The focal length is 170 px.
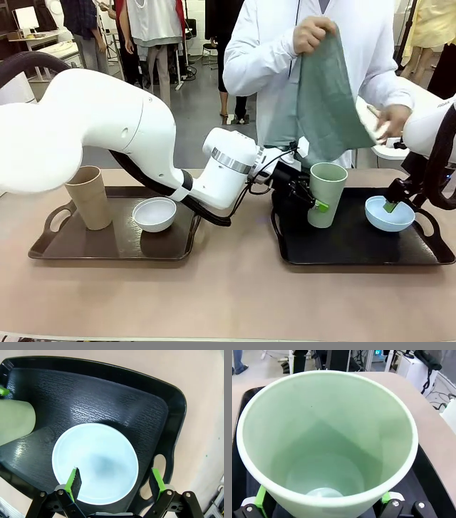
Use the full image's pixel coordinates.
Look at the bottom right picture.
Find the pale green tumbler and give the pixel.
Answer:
(328, 453)

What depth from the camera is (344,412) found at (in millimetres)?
130

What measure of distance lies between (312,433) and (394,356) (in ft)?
8.922

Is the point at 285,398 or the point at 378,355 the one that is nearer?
the point at 285,398

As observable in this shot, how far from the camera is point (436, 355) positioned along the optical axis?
2.880m

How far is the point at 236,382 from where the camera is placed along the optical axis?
1952 mm

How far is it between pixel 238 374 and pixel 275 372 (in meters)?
0.596

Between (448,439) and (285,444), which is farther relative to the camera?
(448,439)

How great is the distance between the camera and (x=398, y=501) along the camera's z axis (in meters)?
0.100

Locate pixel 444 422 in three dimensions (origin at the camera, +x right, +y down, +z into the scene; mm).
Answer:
(244, -27, 363)

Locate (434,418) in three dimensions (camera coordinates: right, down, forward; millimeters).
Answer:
(216, -35, 367)

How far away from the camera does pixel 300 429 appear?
132 mm

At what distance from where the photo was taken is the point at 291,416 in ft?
0.399

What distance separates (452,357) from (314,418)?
11.493ft

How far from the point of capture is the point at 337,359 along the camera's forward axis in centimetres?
20.5

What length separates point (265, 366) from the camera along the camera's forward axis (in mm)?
2293

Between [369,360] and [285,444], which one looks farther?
[369,360]
